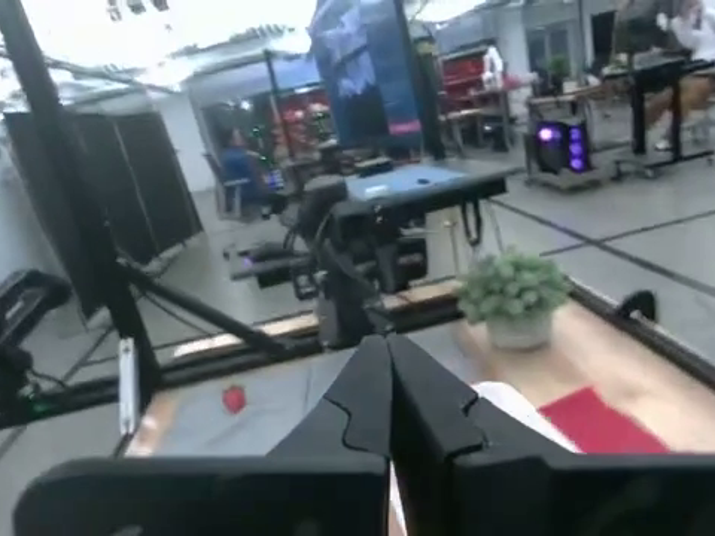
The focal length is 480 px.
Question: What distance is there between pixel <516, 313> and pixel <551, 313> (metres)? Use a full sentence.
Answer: Measured in 3D, the distance from pixel <516, 313> to pixel <551, 313> is 0.062 metres.

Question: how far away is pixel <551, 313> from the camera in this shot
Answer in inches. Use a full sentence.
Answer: Relative to the camera, pixel <551, 313> sits at a depth of 26.1 inches.

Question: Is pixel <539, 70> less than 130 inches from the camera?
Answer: No

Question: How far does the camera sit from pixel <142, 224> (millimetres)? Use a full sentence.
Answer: In this image, the depth of pixel <142, 224> is roughly 4624 millimetres.

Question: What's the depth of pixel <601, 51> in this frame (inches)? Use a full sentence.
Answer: Relative to the camera, pixel <601, 51> sits at a depth of 188.7 inches.

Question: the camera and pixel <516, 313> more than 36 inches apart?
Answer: No

